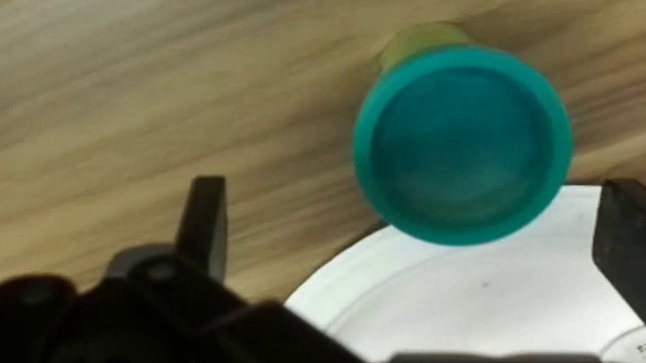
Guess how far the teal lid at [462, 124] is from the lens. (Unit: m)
Seen from the camera, the teal lid at [462, 124] lies at a depth of 0.168 metres.

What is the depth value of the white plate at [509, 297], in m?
The photo places the white plate at [509, 297] at a depth of 0.239 metres.

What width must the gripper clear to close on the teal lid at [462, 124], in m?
To fit around the teal lid at [462, 124], the fingers should spread 0.050 metres.

